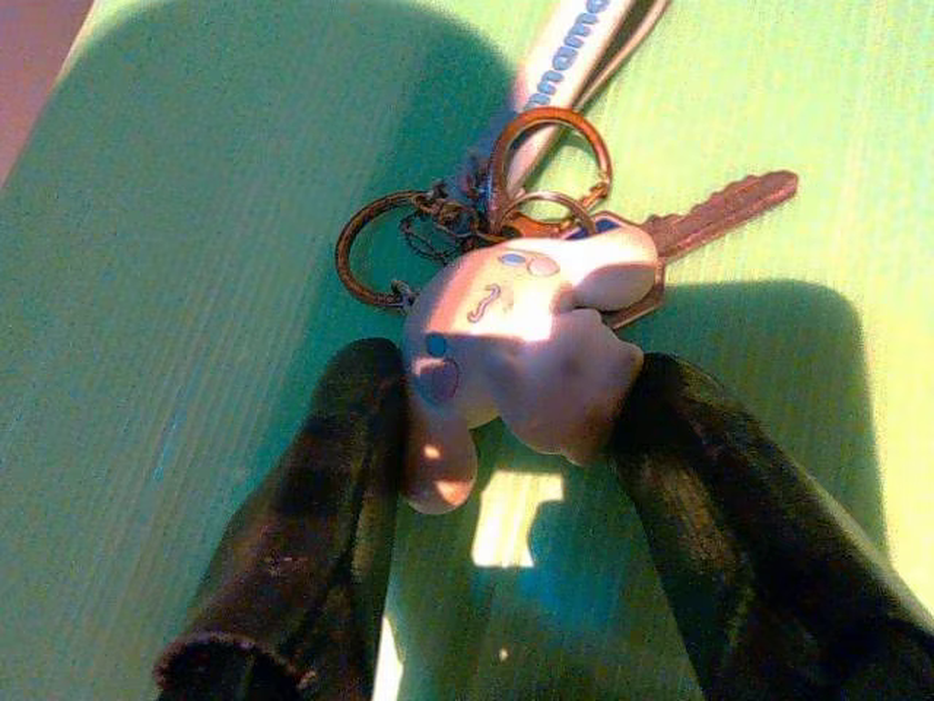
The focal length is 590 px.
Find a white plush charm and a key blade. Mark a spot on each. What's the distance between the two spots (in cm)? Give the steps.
White plush charm: at (507, 339), depth ≈ 8.8 cm
Key blade: at (750, 196), depth ≈ 10.6 cm
Offset in the image plane ≈ 5.2 cm
Depth offset = 10.6 − 8.8 = 1.8 cm
Straight-line distance = √(offset in the image plane² + depth offset²) = √(5.2² + 1.8²) = 5.5 cm
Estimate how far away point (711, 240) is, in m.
0.11
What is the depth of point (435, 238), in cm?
11.3
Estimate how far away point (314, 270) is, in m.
0.12
